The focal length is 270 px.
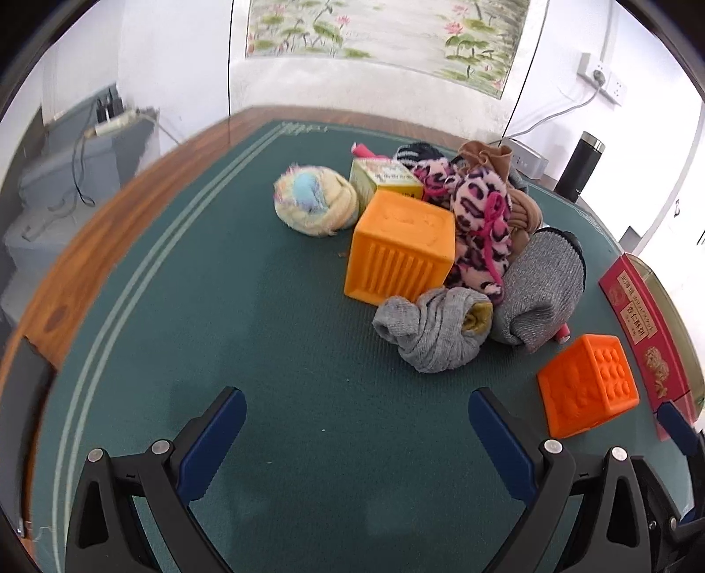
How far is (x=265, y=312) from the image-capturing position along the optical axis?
0.513 feet

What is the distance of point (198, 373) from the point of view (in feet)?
0.413

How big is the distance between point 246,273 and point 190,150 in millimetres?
316

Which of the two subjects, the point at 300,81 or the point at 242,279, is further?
the point at 300,81

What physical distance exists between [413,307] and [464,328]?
1.29 inches

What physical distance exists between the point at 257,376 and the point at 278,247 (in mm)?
101

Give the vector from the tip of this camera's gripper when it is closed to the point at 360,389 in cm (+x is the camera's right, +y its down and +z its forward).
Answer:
(0.2, 0.6, 0.7)

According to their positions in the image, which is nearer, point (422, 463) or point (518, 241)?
point (422, 463)

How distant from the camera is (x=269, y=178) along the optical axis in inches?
10.01

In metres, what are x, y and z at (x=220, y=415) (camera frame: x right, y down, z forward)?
(-0.048, 0.037, 0.083)

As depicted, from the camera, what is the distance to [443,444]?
0.408 ft

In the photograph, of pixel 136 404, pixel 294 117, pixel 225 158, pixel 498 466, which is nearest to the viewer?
pixel 498 466

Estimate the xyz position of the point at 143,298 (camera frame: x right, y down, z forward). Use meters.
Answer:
(-0.149, -0.009, 0.146)

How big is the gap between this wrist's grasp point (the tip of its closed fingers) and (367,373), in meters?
0.014

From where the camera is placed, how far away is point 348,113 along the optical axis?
51.2 centimetres

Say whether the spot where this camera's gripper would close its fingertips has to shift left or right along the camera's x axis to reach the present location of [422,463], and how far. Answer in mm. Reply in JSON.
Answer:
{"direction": "right", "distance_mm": 33}

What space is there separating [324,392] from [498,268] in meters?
0.130

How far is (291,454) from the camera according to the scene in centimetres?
11.2

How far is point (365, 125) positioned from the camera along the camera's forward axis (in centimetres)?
44.8

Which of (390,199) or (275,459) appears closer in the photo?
(275,459)

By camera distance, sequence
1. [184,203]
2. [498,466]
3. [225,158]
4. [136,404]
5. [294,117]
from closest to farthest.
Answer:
1. [498,466]
2. [136,404]
3. [184,203]
4. [225,158]
5. [294,117]

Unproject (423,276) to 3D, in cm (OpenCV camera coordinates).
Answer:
(3.6, -1.9, 14.4)

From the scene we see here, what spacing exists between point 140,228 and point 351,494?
0.273m

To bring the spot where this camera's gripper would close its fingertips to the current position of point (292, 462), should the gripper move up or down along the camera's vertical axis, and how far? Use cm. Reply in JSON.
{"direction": "down", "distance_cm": 3.6}

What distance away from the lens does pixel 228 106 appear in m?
0.510

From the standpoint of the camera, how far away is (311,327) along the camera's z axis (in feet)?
0.509

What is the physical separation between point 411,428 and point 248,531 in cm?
9.7
